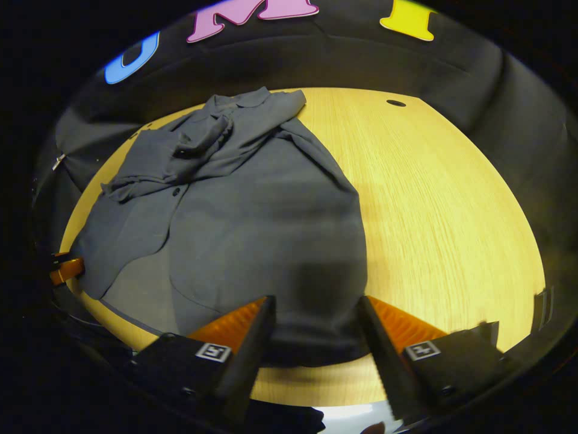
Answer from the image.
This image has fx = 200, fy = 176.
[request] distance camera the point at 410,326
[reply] 0.077 metres
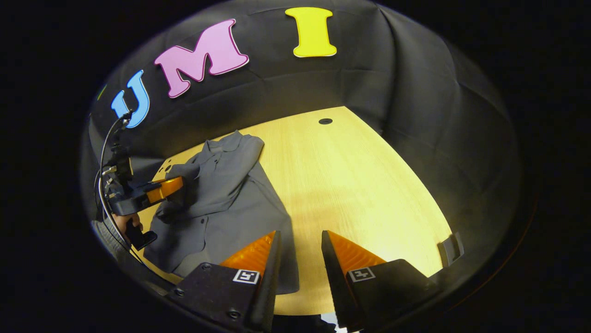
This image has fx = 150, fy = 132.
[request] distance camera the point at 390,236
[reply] 0.201 metres
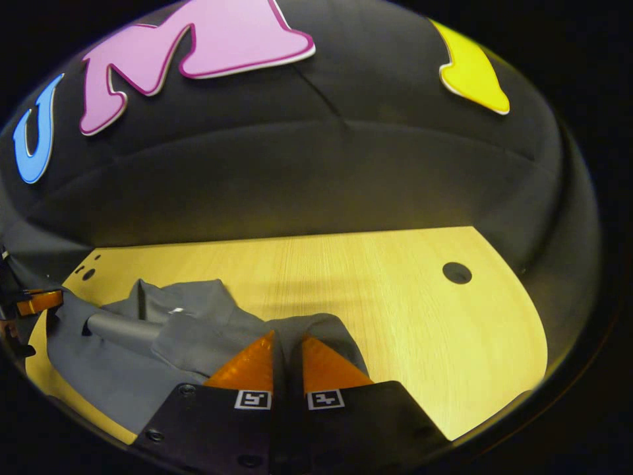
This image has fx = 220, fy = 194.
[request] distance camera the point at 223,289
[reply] 0.272 metres
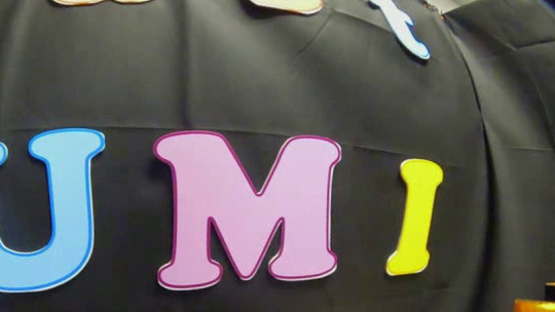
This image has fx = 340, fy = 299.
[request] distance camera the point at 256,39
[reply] 0.670 metres
